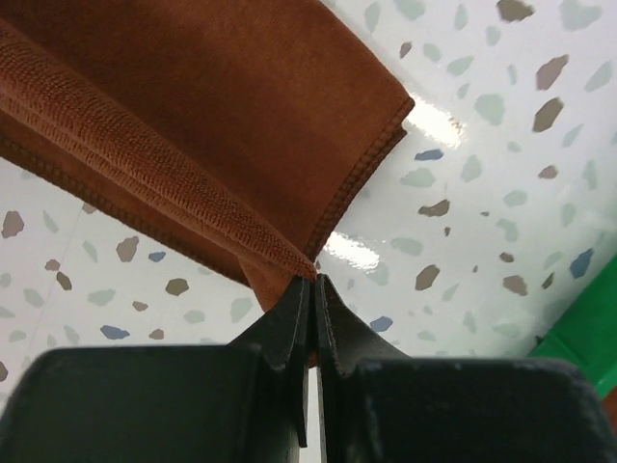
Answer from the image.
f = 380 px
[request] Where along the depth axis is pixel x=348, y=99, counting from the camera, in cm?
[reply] I'd estimate 19.6 centimeters.
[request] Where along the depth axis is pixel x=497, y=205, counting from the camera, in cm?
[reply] I'd estimate 23.5 centimeters.
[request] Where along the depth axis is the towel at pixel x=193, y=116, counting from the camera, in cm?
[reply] I'd estimate 19.3 centimeters.
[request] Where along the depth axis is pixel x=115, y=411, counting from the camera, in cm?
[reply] I'd estimate 3.1 centimeters.
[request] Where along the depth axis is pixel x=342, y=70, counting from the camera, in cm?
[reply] I'd estimate 19.1 centimeters.
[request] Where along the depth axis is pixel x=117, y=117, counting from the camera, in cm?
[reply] I'd estimate 12.8 centimeters.
